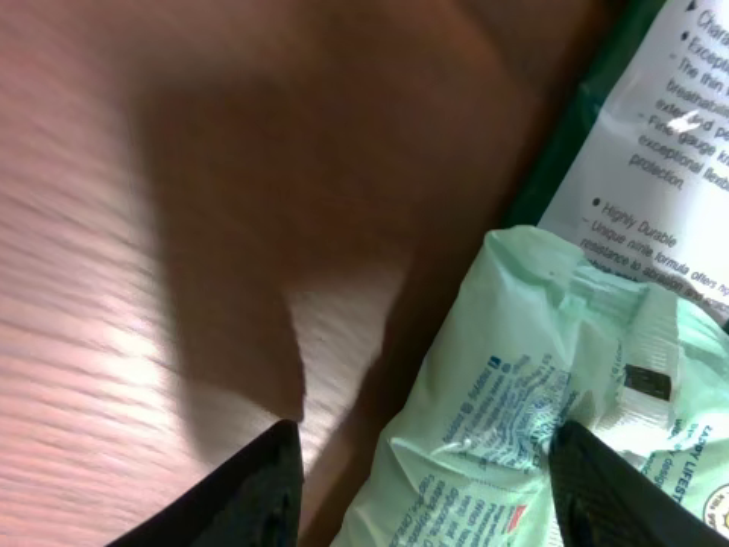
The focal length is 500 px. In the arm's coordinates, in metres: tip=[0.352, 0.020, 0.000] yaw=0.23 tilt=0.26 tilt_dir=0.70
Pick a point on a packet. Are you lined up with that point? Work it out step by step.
Packet: pixel (568, 342)
Where the gripper would land: (418, 449)
Offset right in the picture: about 0.029 m
Offset up in the picture: about 0.021 m
Picture right, in the arm's axes = (cos(yaw), sin(yaw)) = (cos(0.23), sin(0.23)) = (0.974, 0.228)
Picture up, in the arm's axes = (-sin(yaw), cos(yaw)) = (-0.228, 0.974)
Move = offset right * picture right + offset up * picture up = 0.029 * (0.974, 0.228) + 0.021 * (-0.228, 0.974) = (0.023, 0.027) m
New position = tip + move = (0.352, 0.020) + (0.023, 0.027) = (0.375, 0.047) m
Distance to move = sqrt(0.023^2 + 0.027^2) = 0.035 m
Lined up (within 0.02 m)? 0.035 >= 0.02, so no
